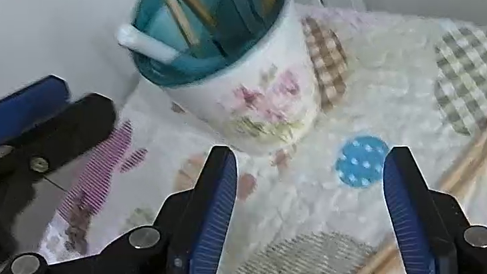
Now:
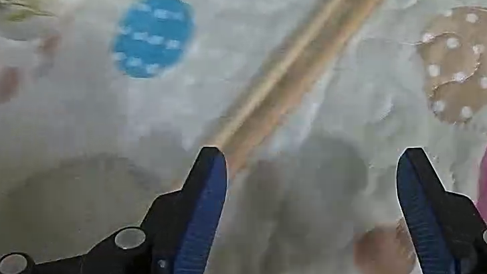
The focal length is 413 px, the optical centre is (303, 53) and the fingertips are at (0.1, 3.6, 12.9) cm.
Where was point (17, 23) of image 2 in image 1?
[261, 145]
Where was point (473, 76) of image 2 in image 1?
out of view
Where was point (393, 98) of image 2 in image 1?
out of view
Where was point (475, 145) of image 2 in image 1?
out of view
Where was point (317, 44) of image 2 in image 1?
[467, 171]
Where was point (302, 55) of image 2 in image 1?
[458, 178]
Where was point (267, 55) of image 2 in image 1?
[438, 177]
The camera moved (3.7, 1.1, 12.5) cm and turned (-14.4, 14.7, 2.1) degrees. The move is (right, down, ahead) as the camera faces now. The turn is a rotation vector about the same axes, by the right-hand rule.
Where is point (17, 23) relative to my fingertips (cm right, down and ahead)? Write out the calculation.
Same point in image 1: (261, 145)
Lens distortion: too large to triangulate
Depth by eye: about 17.7 cm
Right of the camera: about -14.9 cm
Down from the camera: about -1.6 cm
Offset = (right, down, depth) - fingertips = (-14.9, -1.6, 17.7) - (0.1, 3.6, 12.9) = (-15.0, -5.2, 4.8) cm
Between the fingers? no
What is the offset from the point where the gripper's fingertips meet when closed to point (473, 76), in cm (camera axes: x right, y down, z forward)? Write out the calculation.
Same point in image 1: out of view, so can't triangulate
Depth by eye: about 14.9 cm
Right of the camera: about 6.5 cm
Down from the camera: about 0.9 cm
Offset = (right, down, depth) - fingertips = (6.5, 0.9, 14.9) - (0.1, 3.6, 12.9) = (6.4, -2.7, 2.0) cm
Between the fingers? no
